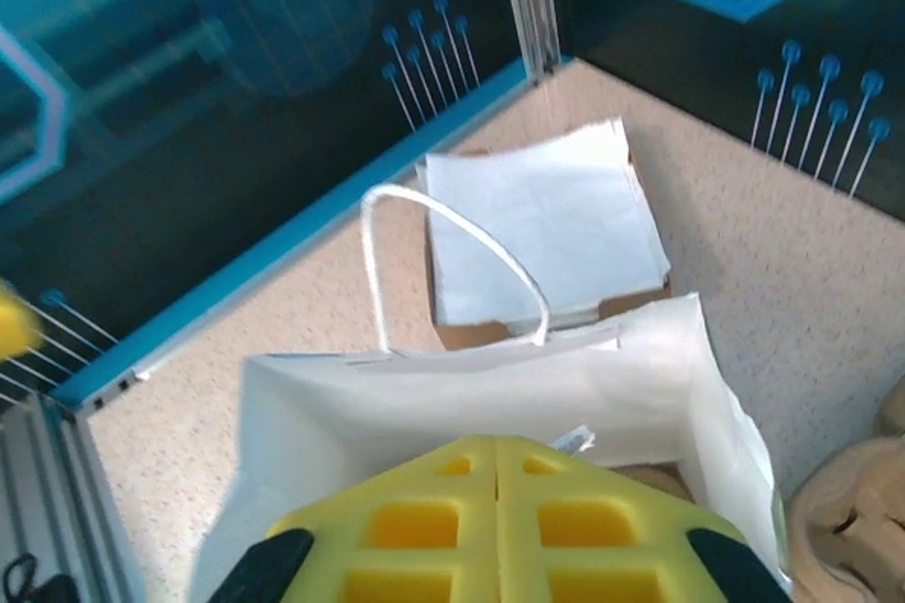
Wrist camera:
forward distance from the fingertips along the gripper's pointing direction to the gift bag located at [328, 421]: 18 centimeters
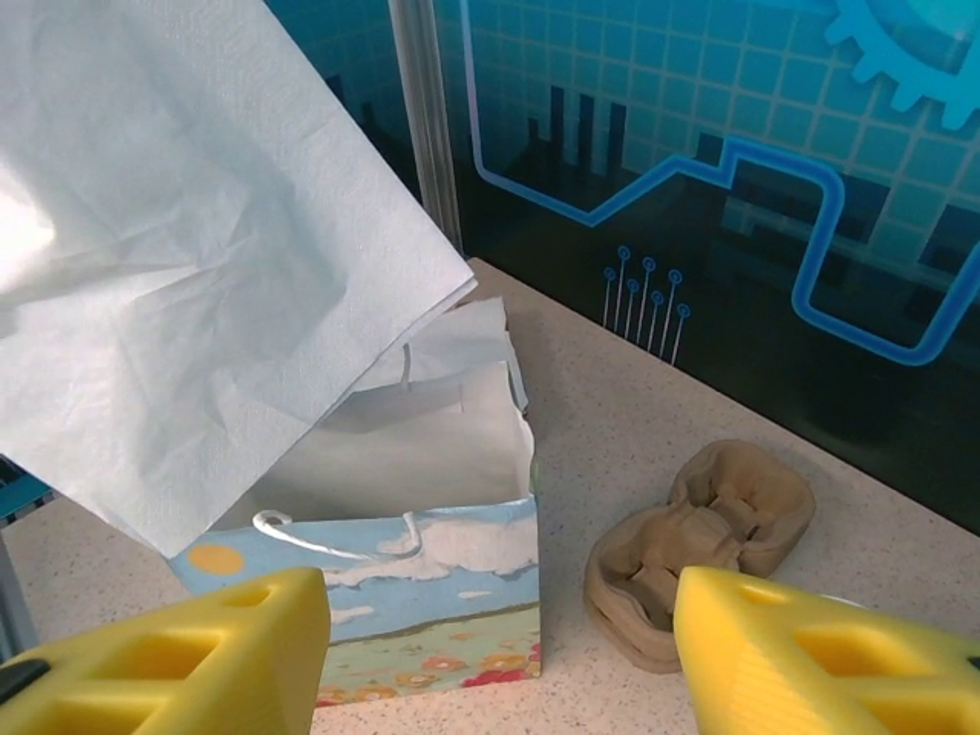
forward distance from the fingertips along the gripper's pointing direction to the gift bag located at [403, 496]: 33 centimeters
